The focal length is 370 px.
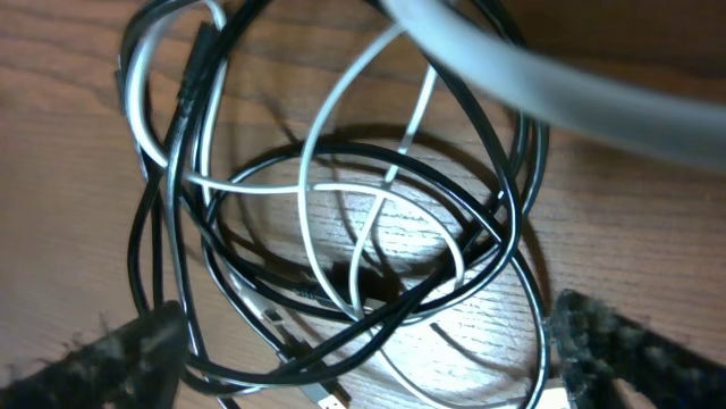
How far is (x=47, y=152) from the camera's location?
19.5 cm

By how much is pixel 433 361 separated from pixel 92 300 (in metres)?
0.211

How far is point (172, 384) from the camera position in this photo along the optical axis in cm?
8.5

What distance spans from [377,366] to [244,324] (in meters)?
0.072

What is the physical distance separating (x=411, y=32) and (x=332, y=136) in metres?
0.046

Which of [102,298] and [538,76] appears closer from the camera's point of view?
[538,76]

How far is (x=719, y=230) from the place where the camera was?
110 mm

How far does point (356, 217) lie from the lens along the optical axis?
0.148 meters

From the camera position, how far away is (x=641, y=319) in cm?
12.5

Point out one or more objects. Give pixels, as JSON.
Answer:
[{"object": "thick grey robot wire", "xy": [512, 78]}, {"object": "cables", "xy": [339, 227]}]

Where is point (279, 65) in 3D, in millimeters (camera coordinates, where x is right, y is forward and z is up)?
(-30, 137, 51)

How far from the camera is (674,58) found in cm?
10.0

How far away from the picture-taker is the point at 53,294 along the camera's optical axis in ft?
0.788

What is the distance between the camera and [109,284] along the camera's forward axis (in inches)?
8.53

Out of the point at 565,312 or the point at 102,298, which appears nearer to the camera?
the point at 565,312

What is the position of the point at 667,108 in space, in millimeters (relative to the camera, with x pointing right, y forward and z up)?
(87, 103, 27)

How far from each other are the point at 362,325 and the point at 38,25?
198 millimetres

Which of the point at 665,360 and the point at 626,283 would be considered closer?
the point at 665,360
